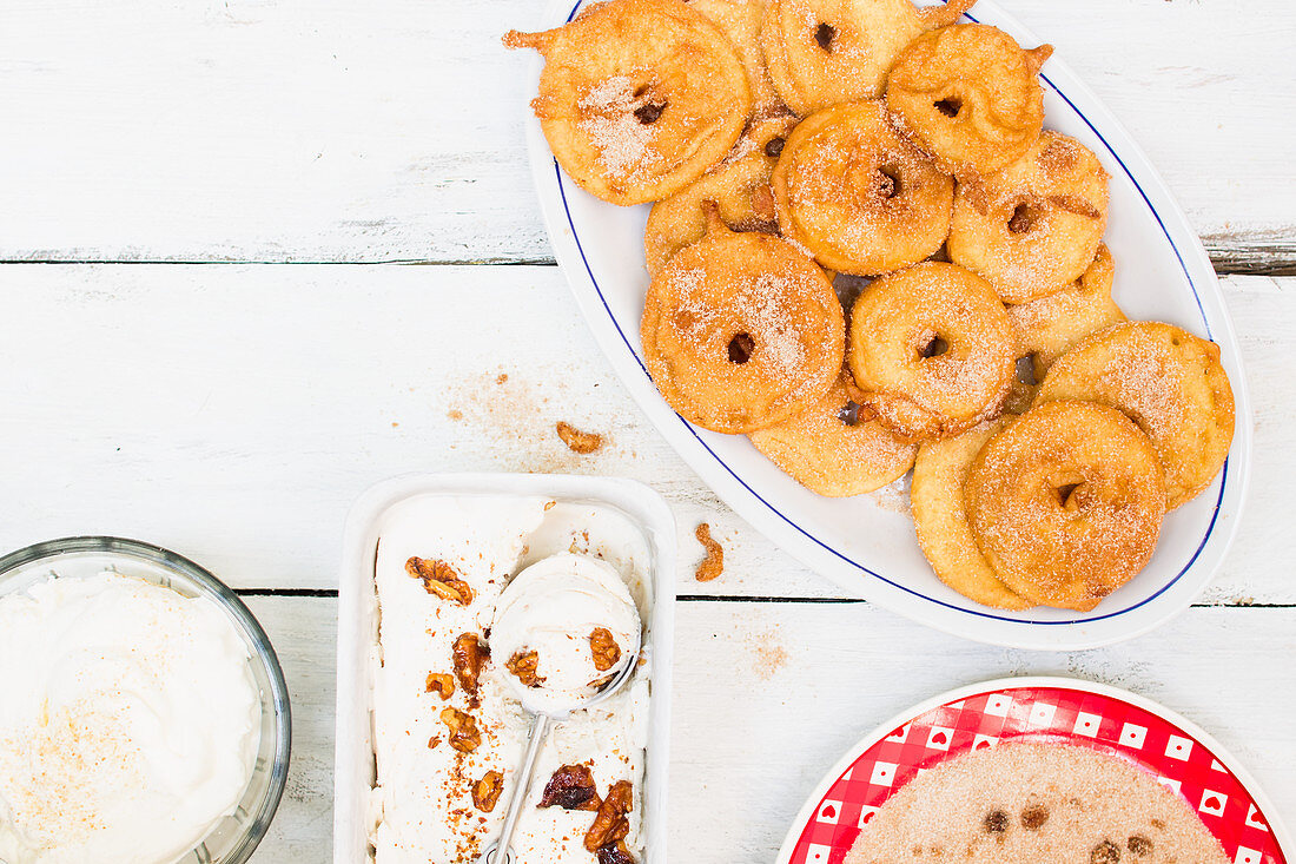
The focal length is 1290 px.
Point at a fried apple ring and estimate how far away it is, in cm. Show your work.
Location: (741, 330)
Endpoints: (708, 213), (780, 421)
Size in pixels = sqrt((780 - 708)^2 + (421 - 213)^2) = 220 px
Real size: about 8.5 cm
Distance from the camera = focal length * real size / size in pixels = 1290 * 8.5 / 220 = 49.8 cm
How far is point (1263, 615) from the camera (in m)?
0.568
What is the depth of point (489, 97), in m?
0.561
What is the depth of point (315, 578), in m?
0.555
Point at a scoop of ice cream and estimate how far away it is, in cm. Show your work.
Location: (564, 631)
Endpoints: (527, 705), (600, 561)
Size in pixels = sqrt((600 - 527)^2 + (705 - 561)^2) = 161 px
Real size: about 6.2 cm
Distance from the camera = focal length * real size / size in pixels = 1290 * 6.2 / 161 = 49.7 cm
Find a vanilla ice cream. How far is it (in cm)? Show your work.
Location: (496, 710)
Endpoints: (470, 863), (526, 498)
Size in pixels = sqrt((526 - 470)^2 + (863 - 498)^2) = 369 px
Real size: about 14.5 cm
Distance from the camera = focal length * real size / size in pixels = 1290 * 14.5 / 369 = 50.7 cm
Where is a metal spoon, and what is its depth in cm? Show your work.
Location: (536, 744)
Endpoints: (477, 861), (640, 630)
Size in pixels = sqrt((640 - 477)^2 + (861 - 630)^2) = 283 px
Real size: about 10.9 cm
Distance from the camera = focal length * real size / size in pixels = 1290 * 10.9 / 283 = 49.7 cm
